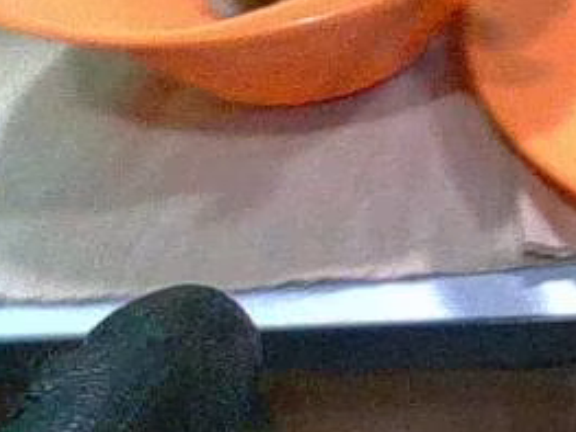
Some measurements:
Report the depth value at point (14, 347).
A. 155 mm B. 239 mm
B
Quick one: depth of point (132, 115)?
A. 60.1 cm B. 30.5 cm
B
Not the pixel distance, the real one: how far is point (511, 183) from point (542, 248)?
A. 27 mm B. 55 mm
A
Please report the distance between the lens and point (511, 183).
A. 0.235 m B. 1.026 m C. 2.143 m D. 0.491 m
A
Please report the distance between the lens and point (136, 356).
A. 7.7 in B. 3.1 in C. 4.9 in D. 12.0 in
B
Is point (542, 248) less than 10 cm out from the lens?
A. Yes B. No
B
